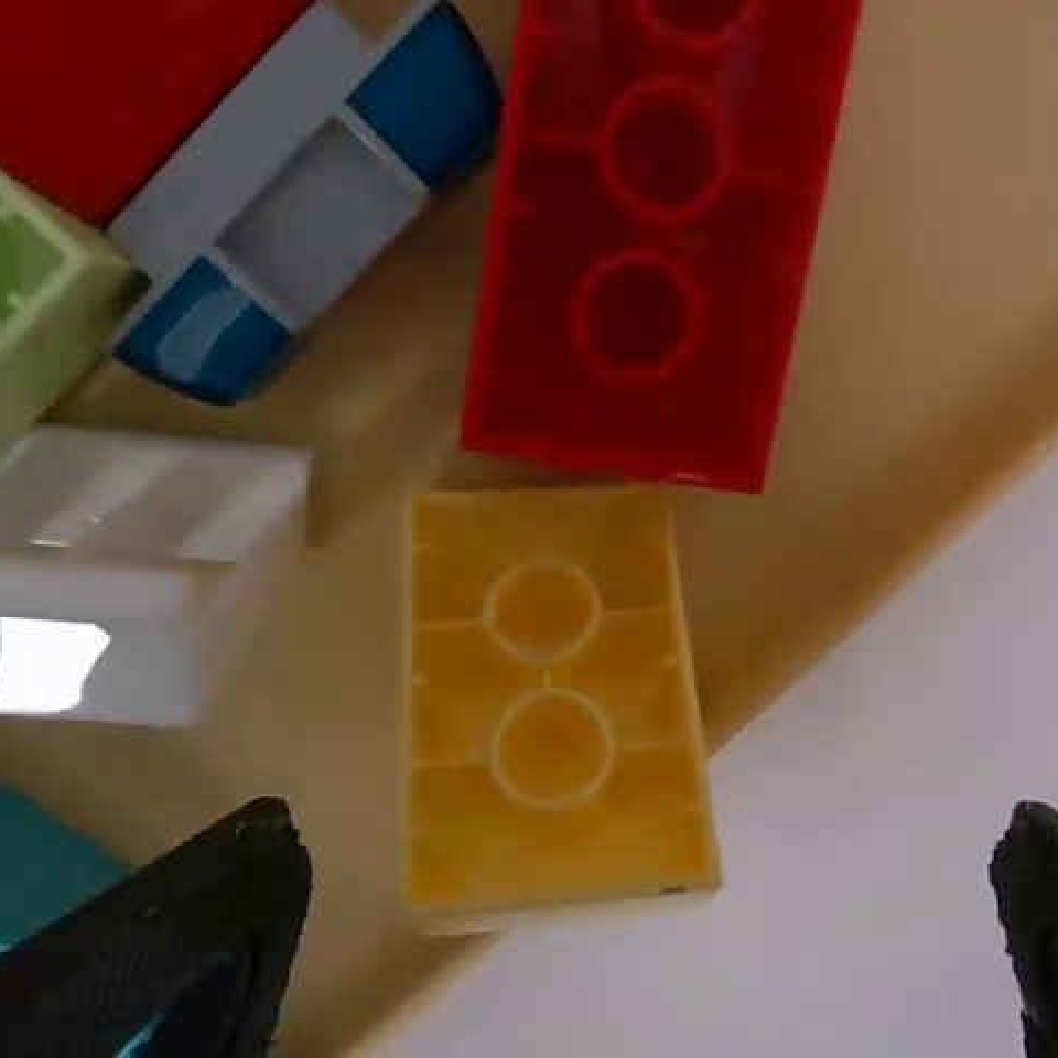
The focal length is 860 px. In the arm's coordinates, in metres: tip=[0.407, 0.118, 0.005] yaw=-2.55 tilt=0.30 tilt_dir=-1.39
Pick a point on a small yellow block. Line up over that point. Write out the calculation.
Small yellow block: at (558, 759)
Going straight down, the gripper lands at: (647, 849)
Gap right in the image ≈ -0.009 m
Gap up in the image ≈ 0.012 m
Image right, in the arm's axes = (cos(yaw), sin(yaw)) = (cos(-2.55), sin(-2.55)) = (-0.830, -0.558)
Image up, in the arm's axes = (-sin(yaw), cos(yaw)) = (0.558, -0.830)
Move = gap right · image right + gap up · image up = -0.009 · (-0.830, -0.558) + 0.012 · (0.558, -0.830) = (0.014, -0.005) m
Goal = tip + move = (0.407, 0.118) + (0.014, -0.005) = (0.421, 0.113) m
Length of the move = √(0.014² + (-0.005)²) = 0.015 m
Already lined up (within 0.02 m)? 0.015 < 0.02, so yes
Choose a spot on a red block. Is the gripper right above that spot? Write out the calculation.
Red block: at (671, 122)
Going straight down, the gripper lands at: (647, 849)
Gap right in the image ≈ 0.002 m
Gap up in the image ≈ 0.075 m
Image right, in the arm's axes = (cos(yaw), sin(yaw)) = (cos(-2.55), sin(-2.55)) = (-0.830, -0.558)
Image up, in the arm's axes = (-sin(yaw), cos(yaw)) = (0.558, -0.830)
Move = gap right · image right + gap up · image up = 0.002 · (-0.830, -0.558) + 0.075 · (0.558, -0.830) = (0.040, -0.063) m
Goal = tip + move = (0.407, 0.118) + (0.040, -0.063) = (0.447, 0.055) m
Length of the move = √(0.040² + (-0.063)²) = 0.075 m
Lined up (within 0.02 m)? 0.075 ≥ 0.02, so no
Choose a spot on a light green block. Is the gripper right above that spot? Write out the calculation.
Light green block: at (23, 287)
Going straight down, the gripper lands at: (647, 849)
Gap right in the image ≈ -0.059 m
Gap up in the image ≈ 0.060 m
Image right, in the arm's axes = (cos(yaw), sin(yaw)) = (cos(-2.55), sin(-2.55)) = (-0.830, -0.558)
Image up, in the arm's axes = (-sin(yaw), cos(yaw)) = (0.558, -0.830)
Move = gap right · image right + gap up · image up = -0.059 · (-0.830, -0.558) + 0.060 · (0.558, -0.830) = (0.082, -0.017) m
Goal = tip + move = (0.407, 0.118) + (0.082, -0.017) = (0.489, 0.101) m
Length of the move = √(0.082² + (-0.017)²) = 0.084 m
Lined up (within 0.02 m)? 0.084 ≥ 0.02, so no
